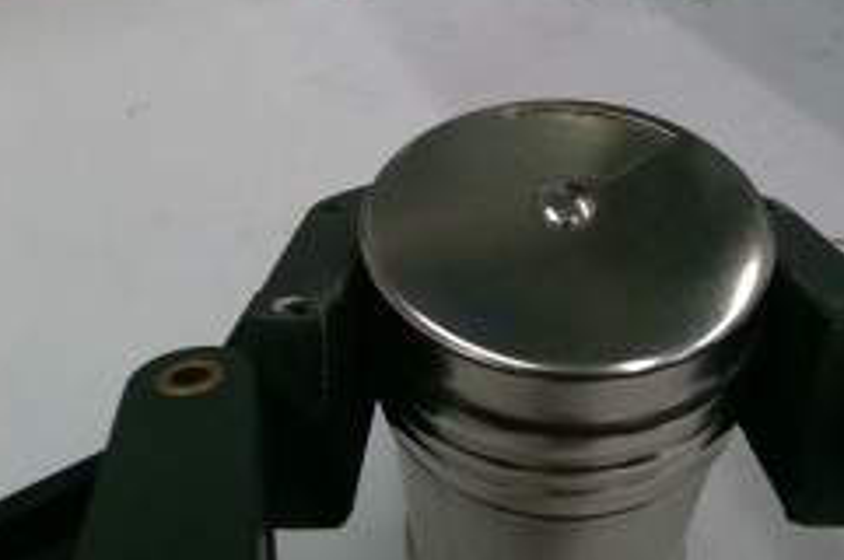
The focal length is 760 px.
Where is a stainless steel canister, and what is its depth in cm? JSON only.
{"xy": [569, 229], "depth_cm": 7.5}
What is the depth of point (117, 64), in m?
0.26
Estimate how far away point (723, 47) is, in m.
0.25
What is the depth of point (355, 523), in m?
0.13
